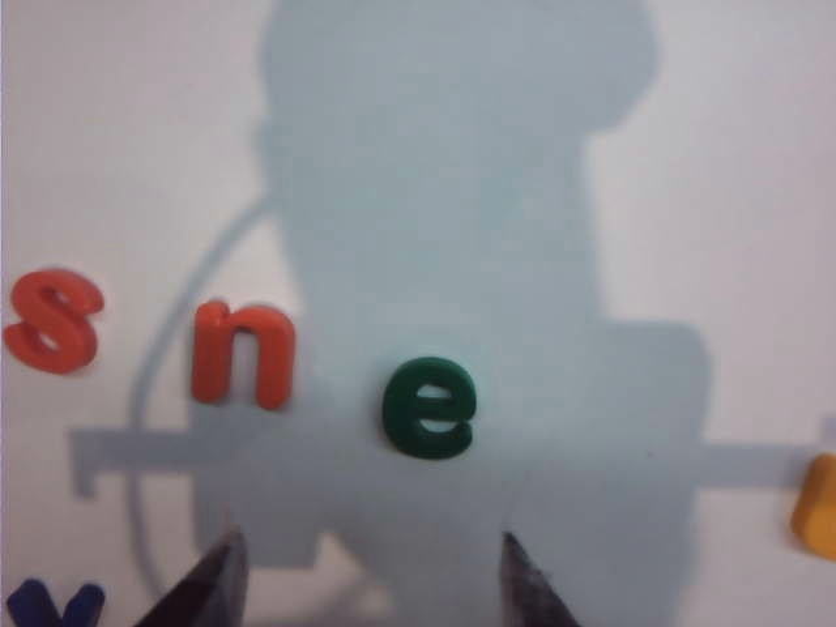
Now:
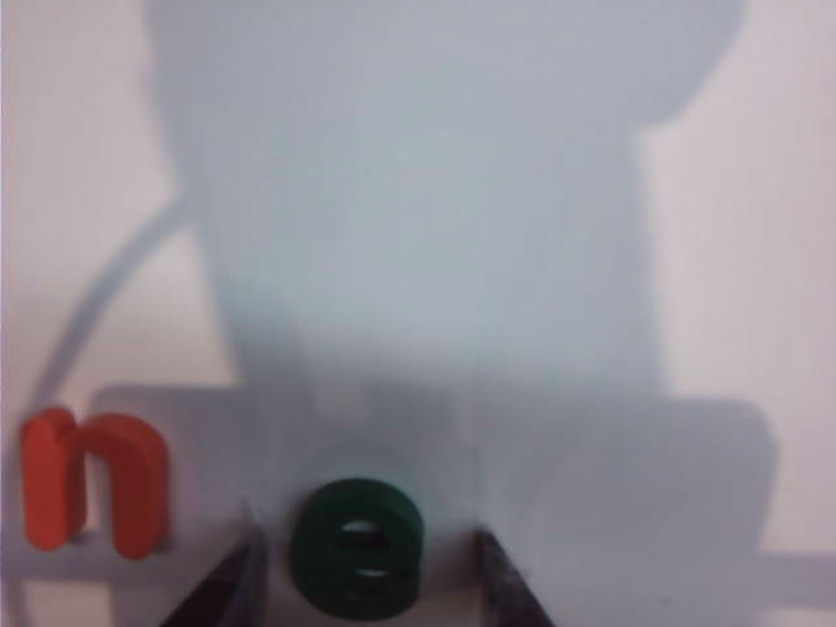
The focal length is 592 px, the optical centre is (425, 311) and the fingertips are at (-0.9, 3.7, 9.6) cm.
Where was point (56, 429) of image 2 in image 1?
[219, 313]
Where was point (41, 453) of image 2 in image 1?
[208, 329]
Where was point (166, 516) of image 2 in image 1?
[292, 382]
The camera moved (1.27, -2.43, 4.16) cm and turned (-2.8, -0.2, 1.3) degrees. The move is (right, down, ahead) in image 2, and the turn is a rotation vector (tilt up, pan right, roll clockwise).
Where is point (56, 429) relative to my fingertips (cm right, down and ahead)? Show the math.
In image 1: (219, 313)
Lens distortion: small
Without the rotation = (219, 313) rotated by (2.8, 0.2, -1.3) degrees = (221, 289)
Parallax in x = 221 - 56 = 165 px
Pixels from centre = 221 - 425 = -204 px
Depth = (focal length · move right - pixels from centre · move ahead) / parallax = (592 · 1.27 - (-204) · 4.16) / 165 = (751.84 - (-848.64)) / 165 = 1600.48 / 165 = 9.7 cm
Right of the camera = (x - centre x) · depth / focal length = (56 - 425) · 9.7 / 592 = -6.0 cm
Down from the camera = (y - centre y) · depth / focal length = (429 - 311) · 9.7 / 592 = 1.9 cm
From the fingertips = (right, down, depth) - fingertips = (-6.0, 1.9, 9.7) - (-0.9, 3.7, 9.6) = (-5.1, -1.8, 0.1) cm
Would the fingertips close on that exact spot? no
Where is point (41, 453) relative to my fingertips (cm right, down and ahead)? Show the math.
In image 1: (208, 329)
Lens distortion: small
Without the rotation = (208, 329) rotated by (2.8, 0.2, -1.3) degrees = (211, 305)
Parallax in x = 211 - 41 = 170 px
Pixels from centre = 211 - 425 = -214 px
Depth = (focal length · move right - pixels from centre · move ahead) / parallax = (592 · 1.27 - (-214) · 4.16) / 170 = (751.84 - (-890.24)) / 170 = 1642.08 / 170 = 9.7 cm
Right of the camera = (x - centre x) · depth / focal length = (41 - 425) · 9.7 / 592 = -6.3 cm
Down from the camera = (y - centre y) · depth / focal length = (453 - 311) · 9.7 / 592 = 2.3 cm
From the fingertips = (right, down, depth) - fingertips = (-6.3, 2.3, 9.7) - (-0.9, 3.7, 9.6) = (-5.4, -1.4, 0.1) cm
Would the fingertips close on that exact spot? no
